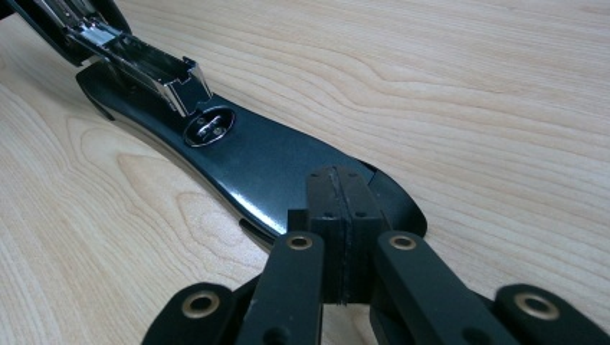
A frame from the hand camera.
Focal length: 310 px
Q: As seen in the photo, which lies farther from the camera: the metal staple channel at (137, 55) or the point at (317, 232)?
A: the metal staple channel at (137, 55)
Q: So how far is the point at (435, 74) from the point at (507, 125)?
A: 2.0 in
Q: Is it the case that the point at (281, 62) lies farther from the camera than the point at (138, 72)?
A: yes
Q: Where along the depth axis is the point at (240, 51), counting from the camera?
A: 8.9 in
